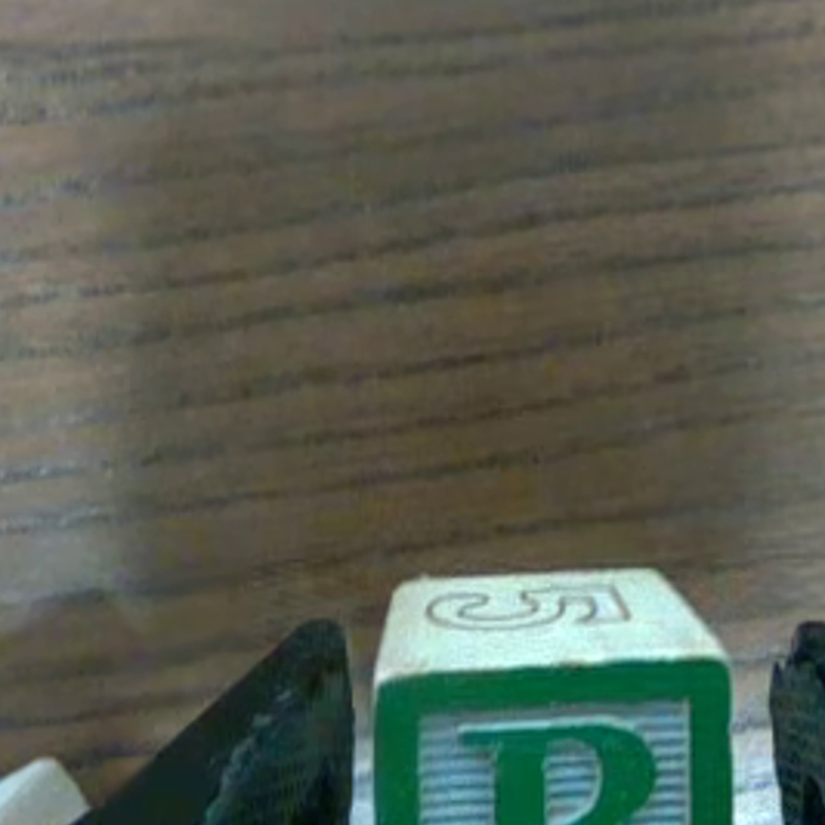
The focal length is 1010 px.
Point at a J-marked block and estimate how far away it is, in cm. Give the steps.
Pixel: (554, 675)
Endpoints: (375, 724), (727, 724)
Size in pixels = 727 − 375 = 352 px
Real size ≈ 2.7 cm
Distance from the camera = focal length × real size / size in pixels = 1010 × 2.7 / 352 = 7.7 cm
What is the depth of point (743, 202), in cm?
11.6
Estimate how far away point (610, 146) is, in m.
0.115
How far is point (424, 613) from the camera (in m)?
0.089
